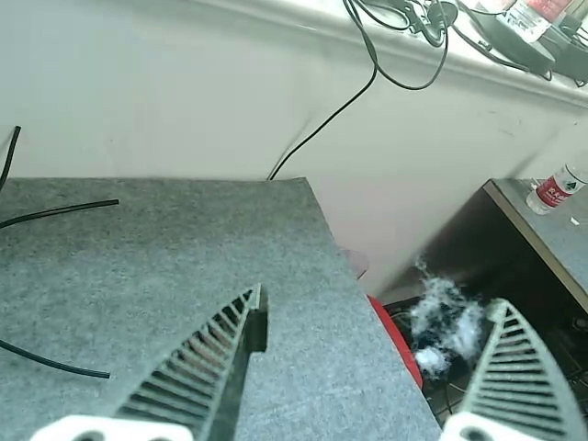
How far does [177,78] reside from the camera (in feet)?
1.364

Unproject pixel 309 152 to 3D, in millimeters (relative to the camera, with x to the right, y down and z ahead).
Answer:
(7, -96, 586)

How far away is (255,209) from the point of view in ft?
1.798

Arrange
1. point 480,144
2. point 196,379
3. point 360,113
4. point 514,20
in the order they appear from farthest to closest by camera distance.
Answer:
point 480,144, point 514,20, point 360,113, point 196,379

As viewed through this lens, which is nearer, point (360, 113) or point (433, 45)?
point (433, 45)

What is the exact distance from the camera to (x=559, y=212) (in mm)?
939

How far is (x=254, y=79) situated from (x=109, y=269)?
0.249m

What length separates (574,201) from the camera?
39.95 inches

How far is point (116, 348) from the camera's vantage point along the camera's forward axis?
0.369m

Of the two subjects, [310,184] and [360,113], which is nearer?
[360,113]

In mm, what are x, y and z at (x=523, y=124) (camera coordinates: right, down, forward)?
(401, -177, 762)

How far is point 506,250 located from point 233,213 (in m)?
0.763

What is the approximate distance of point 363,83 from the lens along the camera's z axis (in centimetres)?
52.1

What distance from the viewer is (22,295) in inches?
14.35

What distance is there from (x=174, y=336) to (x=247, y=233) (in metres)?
0.161

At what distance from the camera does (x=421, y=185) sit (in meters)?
0.791

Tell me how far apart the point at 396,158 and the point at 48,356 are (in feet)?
1.780
